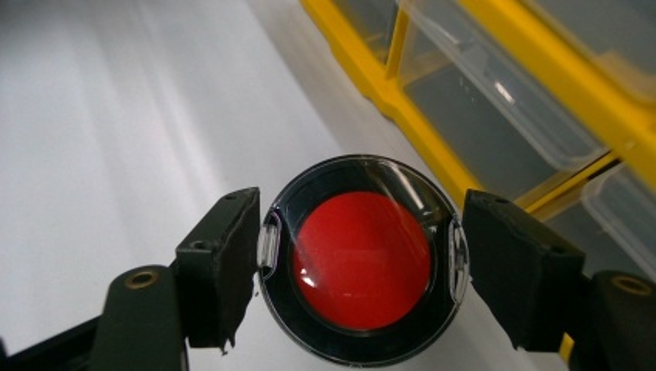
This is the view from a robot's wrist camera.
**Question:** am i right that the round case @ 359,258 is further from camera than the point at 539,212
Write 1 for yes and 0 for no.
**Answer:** 0

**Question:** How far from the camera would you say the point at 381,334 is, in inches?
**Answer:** about 3.1in

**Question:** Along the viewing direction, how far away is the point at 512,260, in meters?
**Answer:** about 0.074m

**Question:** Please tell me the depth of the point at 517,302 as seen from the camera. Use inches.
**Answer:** about 2.9in

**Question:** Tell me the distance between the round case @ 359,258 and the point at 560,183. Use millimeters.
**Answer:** about 112mm

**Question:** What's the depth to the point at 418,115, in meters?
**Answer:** about 0.222m

